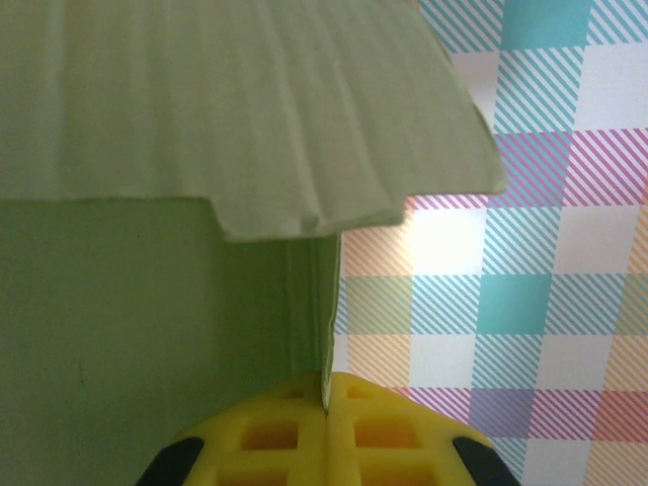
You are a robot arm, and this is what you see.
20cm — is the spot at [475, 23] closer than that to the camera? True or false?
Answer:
False.
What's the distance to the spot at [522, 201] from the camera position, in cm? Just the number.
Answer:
47.9
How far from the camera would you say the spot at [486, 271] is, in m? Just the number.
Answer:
0.509
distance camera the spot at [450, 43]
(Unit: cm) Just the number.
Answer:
43.3
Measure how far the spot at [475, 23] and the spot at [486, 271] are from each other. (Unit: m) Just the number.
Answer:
0.290
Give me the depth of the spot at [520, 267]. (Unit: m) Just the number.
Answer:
0.504
